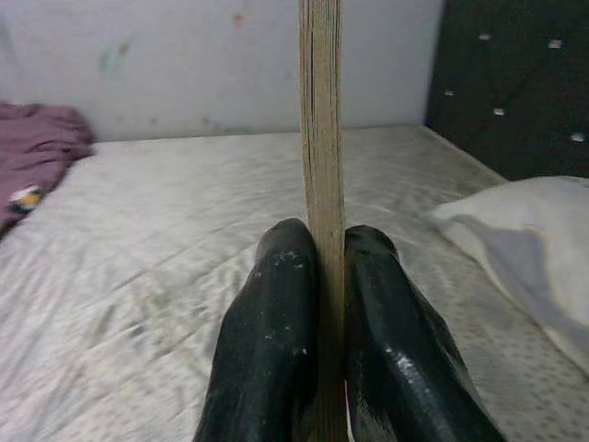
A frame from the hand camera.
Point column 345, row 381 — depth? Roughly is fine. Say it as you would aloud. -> seventy-nine millimetres
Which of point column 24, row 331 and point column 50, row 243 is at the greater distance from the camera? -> point column 50, row 243
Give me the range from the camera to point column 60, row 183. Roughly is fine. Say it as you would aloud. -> one thousand forty-five millimetres
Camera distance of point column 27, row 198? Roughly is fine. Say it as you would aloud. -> nine hundred thirty-three millimetres
